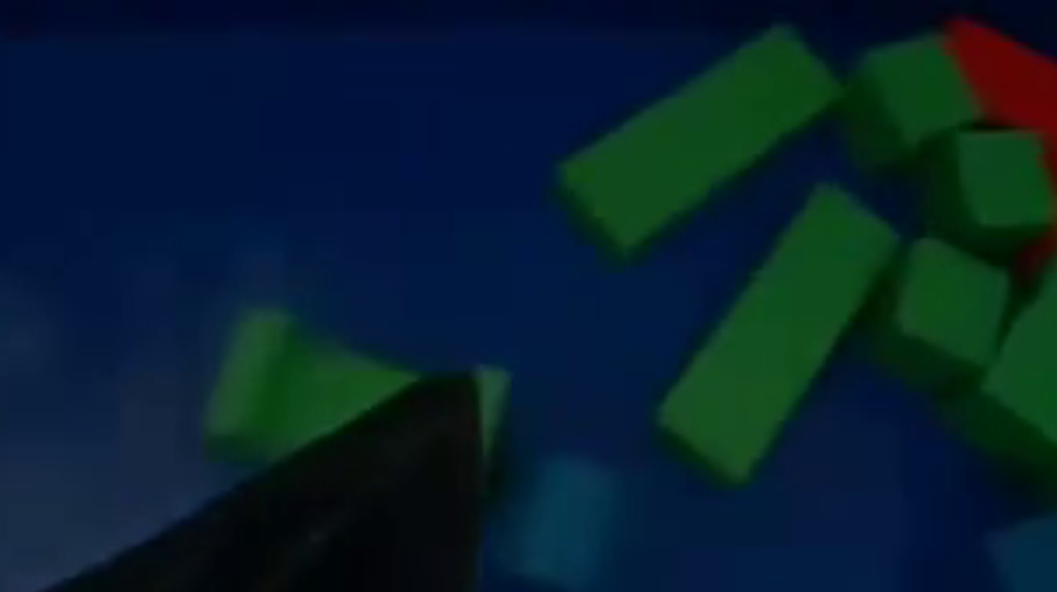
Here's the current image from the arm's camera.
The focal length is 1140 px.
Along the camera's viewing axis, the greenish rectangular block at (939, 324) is 11.8 inches out.
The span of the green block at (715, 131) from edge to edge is 1.1 inches.
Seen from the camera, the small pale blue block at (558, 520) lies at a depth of 10.5 inches.
